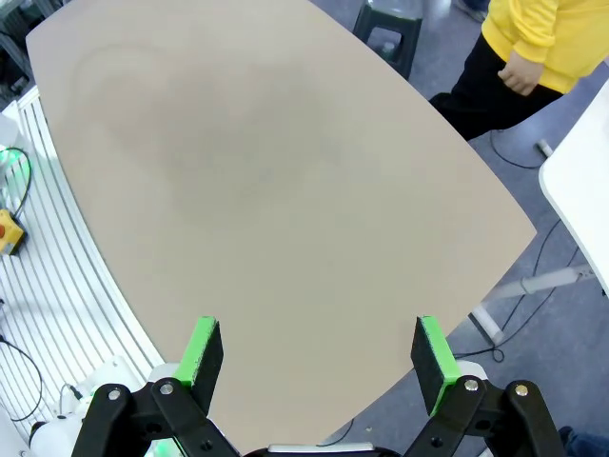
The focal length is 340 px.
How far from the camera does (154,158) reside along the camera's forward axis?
525 mm

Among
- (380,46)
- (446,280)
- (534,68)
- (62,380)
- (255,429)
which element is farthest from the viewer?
(380,46)

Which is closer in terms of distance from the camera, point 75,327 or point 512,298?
point 75,327

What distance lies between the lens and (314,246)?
499 millimetres

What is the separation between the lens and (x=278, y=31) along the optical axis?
0.60 m

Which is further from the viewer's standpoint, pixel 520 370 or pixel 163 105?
pixel 520 370

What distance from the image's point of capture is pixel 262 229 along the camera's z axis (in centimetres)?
50.2

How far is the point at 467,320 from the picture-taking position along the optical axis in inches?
52.20

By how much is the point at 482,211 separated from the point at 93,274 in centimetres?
73.6

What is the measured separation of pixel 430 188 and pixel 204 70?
0.45 metres

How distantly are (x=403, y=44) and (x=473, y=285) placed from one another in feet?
4.28

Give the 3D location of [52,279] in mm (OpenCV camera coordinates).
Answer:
(-543, 99, 596)

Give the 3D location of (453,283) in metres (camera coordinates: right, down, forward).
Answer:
(0.223, 0.076, 0.492)

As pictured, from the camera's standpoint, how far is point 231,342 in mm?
461

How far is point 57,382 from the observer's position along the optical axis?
544mm

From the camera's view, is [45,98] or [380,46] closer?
[45,98]

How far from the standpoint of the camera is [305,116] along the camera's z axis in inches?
21.75

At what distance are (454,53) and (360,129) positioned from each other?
1.62 meters

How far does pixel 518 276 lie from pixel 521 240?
105.7cm

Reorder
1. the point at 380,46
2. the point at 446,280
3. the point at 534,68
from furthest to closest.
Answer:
the point at 380,46 → the point at 534,68 → the point at 446,280

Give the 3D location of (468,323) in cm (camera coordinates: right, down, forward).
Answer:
(68.5, 38.1, 132.3)

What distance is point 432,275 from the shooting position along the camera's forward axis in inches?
19.43

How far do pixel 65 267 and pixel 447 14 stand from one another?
92.83 inches
